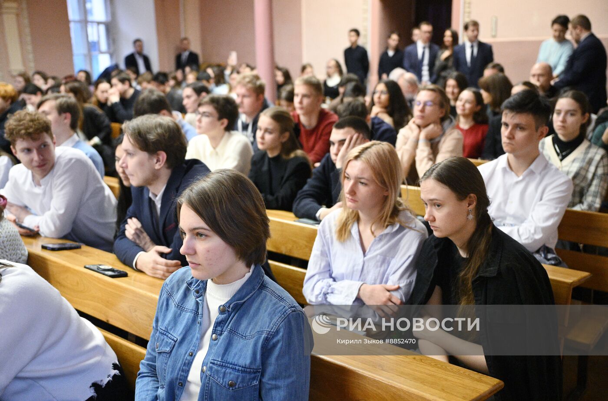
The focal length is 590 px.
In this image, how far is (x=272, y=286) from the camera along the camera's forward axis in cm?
163

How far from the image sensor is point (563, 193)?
9.09 ft

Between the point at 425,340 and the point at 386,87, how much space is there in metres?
3.55

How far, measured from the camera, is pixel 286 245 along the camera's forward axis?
3.09 m

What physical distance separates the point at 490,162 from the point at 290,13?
10.5 metres

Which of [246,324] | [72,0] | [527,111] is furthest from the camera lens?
[72,0]

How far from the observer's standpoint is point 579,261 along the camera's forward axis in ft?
9.43

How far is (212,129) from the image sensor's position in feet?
14.2

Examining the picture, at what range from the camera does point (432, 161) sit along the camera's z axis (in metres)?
4.04

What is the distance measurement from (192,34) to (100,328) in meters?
12.9

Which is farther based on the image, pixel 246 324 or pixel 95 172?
pixel 95 172

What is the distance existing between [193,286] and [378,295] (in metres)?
0.83

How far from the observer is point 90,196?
324 cm

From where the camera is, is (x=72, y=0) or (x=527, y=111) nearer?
(x=527, y=111)

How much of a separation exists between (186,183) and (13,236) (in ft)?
2.45

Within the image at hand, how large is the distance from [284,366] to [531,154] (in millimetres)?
1917

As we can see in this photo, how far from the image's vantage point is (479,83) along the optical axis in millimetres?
6004

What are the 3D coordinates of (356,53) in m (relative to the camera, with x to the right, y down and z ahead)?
(0.98, -2.75, 11.02)

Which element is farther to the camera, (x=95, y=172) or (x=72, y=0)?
(x=72, y=0)

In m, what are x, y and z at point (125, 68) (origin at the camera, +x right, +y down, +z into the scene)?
(-4.22, -3.13, 13.91)

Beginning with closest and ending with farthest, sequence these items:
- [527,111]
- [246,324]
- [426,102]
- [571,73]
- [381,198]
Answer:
[246,324], [381,198], [527,111], [426,102], [571,73]

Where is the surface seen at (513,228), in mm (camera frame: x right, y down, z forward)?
(996, 134, 2799)

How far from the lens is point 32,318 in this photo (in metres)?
1.68
